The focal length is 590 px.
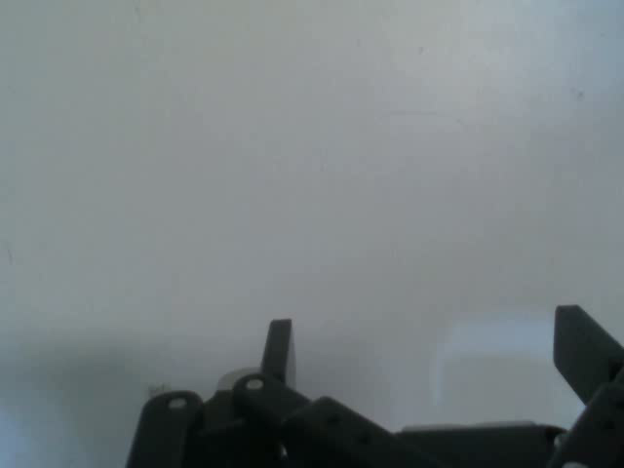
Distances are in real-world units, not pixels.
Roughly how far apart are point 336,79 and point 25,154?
0.149 metres

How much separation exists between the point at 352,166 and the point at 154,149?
3.71 inches

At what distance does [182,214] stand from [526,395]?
19.4 cm

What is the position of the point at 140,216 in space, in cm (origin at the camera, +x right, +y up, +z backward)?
(-8.2, 0.8, -28.1)

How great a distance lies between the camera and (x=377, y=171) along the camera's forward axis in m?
0.286

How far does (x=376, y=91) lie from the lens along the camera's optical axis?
0.282 meters

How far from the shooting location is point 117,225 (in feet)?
0.922

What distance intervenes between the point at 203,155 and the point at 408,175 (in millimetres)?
99

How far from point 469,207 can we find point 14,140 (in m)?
0.217

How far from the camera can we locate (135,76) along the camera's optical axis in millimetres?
275

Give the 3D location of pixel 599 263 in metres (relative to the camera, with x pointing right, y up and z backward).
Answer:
(0.143, -0.015, -0.297)

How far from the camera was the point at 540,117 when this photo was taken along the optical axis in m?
0.288

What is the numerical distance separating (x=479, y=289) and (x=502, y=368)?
42mm

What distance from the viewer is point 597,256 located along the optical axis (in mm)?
297

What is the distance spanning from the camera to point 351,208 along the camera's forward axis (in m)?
0.287

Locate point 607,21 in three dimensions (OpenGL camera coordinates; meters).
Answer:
(0.142, 0.102, -0.285)

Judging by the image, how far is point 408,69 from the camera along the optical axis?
11.09 inches

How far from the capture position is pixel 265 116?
28.0 cm
